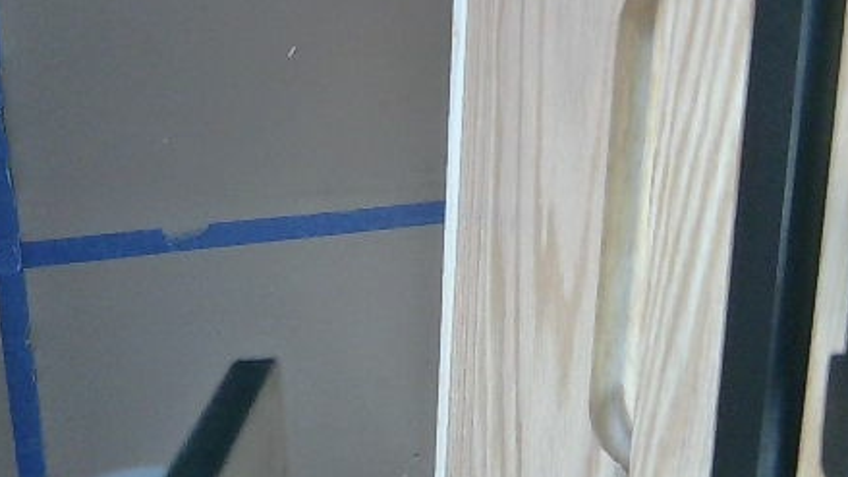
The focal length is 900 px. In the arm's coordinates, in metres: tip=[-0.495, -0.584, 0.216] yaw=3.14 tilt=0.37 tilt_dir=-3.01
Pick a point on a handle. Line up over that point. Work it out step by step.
Handle: at (628, 188)
Spot straight below the gripper: (332, 183)
Offset right in the picture: about 0.050 m
Offset up in the picture: about 0.019 m
Picture right, in the arm's axes = (cos(yaw), sin(yaw)) = (cos(3.14), sin(3.14)) = (-1.000, 0.002)
Picture up, in the arm's axes = (-sin(yaw), cos(yaw)) = (-0.002, -1.000)
Move = offset right * picture right + offset up * picture up = 0.050 * (-1.000, 0.002) + 0.019 * (-0.002, -1.000) = (-0.050, -0.019) m
Goal = tip + move = (-0.495, -0.584) + (-0.050, -0.019) = (-0.545, -0.603) m
Distance to move = sqrt((-0.050)^2 + (-0.019)^2) = 0.053 m
Lined up already (within 0.02 m)? 0.053 >= 0.02, so no
